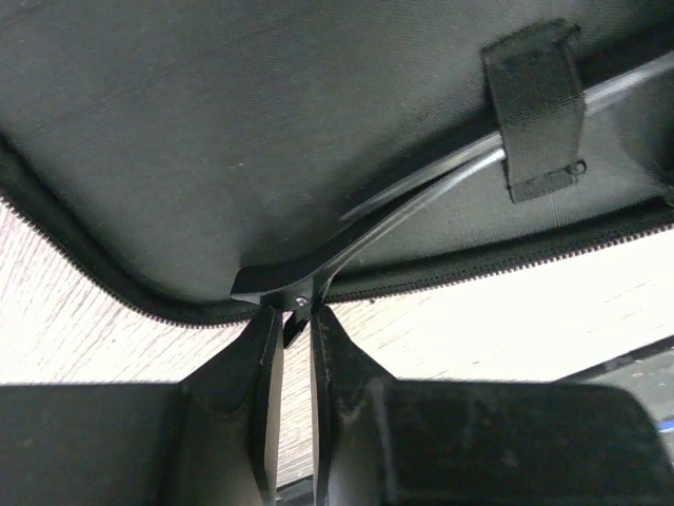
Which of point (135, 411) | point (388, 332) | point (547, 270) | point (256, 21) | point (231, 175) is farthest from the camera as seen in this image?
point (388, 332)

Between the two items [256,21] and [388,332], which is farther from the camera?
[388,332]

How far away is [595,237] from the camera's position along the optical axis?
12.9 cm

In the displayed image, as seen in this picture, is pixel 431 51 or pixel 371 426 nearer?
pixel 371 426

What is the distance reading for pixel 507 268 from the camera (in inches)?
5.34

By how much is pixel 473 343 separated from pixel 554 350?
0.03 meters

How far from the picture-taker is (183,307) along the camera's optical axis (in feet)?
0.52

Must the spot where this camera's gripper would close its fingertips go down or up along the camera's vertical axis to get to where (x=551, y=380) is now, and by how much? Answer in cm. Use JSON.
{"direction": "down", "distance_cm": 3.6}

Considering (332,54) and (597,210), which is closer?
(332,54)

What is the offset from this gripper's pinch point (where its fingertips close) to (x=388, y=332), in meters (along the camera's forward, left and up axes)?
(0.029, -0.034, -0.012)

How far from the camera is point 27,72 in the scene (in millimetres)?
96

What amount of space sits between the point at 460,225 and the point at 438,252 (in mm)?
12

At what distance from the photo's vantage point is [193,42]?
93 mm

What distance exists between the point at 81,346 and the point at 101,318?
2.6 cm

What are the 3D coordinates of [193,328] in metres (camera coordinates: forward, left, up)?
(0.176, 0.057, -0.030)

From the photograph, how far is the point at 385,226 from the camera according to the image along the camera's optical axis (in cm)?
12.3

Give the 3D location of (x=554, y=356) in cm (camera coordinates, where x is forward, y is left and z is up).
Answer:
(18.9, -8.7, -4.2)

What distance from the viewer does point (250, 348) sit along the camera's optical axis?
98mm

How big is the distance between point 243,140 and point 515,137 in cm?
6.2

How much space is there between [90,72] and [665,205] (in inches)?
5.72

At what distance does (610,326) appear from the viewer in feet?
0.57

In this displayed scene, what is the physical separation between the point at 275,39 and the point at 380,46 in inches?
0.86

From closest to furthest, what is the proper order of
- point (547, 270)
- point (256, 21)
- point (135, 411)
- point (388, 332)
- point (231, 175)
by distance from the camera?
point (135, 411) < point (256, 21) < point (231, 175) < point (547, 270) < point (388, 332)

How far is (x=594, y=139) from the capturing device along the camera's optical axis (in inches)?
4.31

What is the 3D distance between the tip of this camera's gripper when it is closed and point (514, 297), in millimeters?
77

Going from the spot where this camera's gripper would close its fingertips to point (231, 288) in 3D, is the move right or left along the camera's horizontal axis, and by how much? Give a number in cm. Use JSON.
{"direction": "left", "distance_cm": 2.1}

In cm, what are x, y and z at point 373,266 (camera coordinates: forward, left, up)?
(14.2, -1.1, -0.4)
